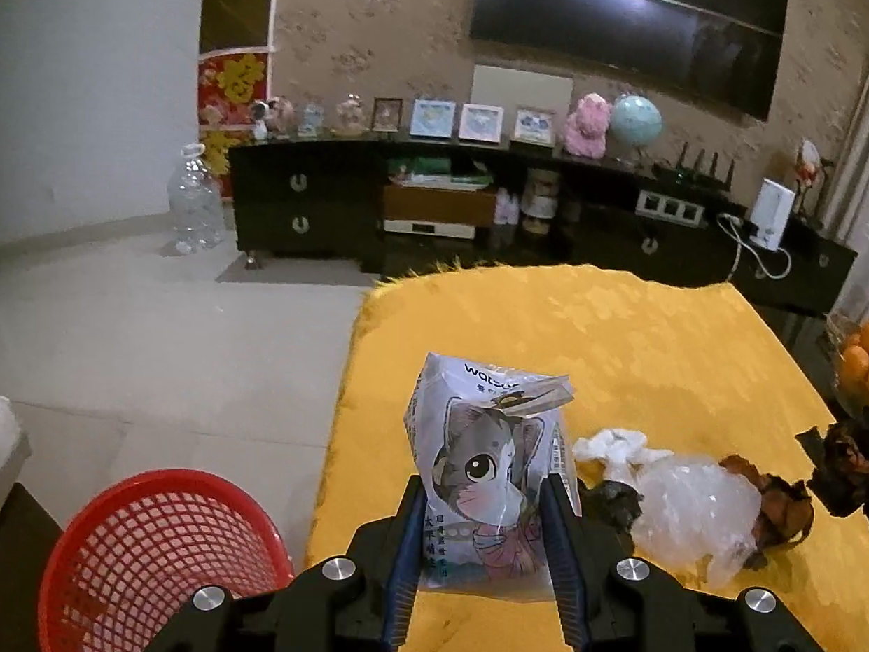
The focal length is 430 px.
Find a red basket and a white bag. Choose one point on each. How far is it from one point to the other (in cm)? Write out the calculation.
Red basket: at (167, 532), depth ≈ 25.9 cm
White bag: at (487, 435), depth ≈ 11.2 cm
Offset in the image plane ≈ 26.9 cm
Depth offset = 25.9 - 11.2 = 14.7 cm
Total distance = √(offset in the image plane² + depth offset²) = √(26.9² + 14.7²) = 30.7 cm
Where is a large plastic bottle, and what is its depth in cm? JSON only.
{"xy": [195, 194], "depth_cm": 127.1}
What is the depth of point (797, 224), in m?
1.284
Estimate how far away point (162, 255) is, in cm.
134.3
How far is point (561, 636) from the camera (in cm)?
21.7
